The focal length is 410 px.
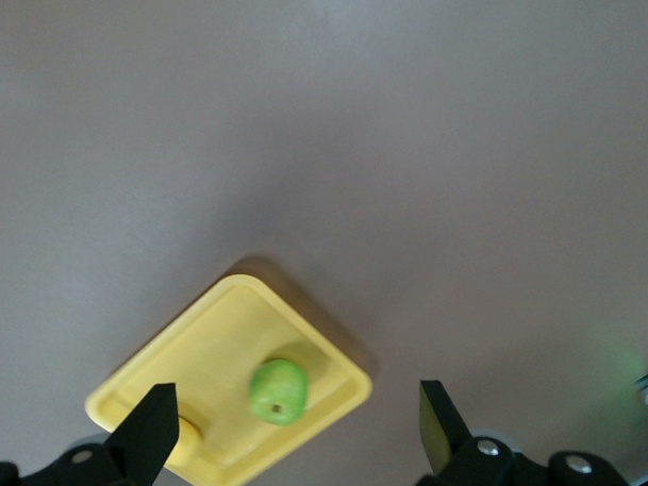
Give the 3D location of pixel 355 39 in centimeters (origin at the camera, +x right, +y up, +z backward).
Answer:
(3.3, 20.8, -41.8)

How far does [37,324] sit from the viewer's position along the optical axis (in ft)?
1.82

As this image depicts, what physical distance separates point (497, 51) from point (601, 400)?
21.68 inches

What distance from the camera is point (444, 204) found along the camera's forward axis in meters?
0.49

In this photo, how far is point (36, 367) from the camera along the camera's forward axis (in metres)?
0.58

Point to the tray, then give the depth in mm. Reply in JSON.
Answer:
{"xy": [212, 345], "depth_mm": 569}

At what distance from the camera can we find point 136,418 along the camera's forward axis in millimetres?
123

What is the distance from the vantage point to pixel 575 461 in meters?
0.10

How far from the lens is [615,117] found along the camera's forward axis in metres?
0.45

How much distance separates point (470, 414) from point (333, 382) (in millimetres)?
227

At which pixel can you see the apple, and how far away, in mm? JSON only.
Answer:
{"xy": [277, 391], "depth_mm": 523}

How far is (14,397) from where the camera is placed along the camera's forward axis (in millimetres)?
607

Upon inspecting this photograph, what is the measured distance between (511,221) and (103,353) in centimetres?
57.5

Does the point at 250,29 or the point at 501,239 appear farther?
the point at 501,239

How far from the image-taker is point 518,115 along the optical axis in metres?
0.45

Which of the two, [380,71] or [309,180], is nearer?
[380,71]

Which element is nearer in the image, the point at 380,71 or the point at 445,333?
the point at 380,71

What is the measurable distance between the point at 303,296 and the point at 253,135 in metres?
0.21

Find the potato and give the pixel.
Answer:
[185, 437]

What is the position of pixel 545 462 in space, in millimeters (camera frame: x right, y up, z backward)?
(371, -367, -684)
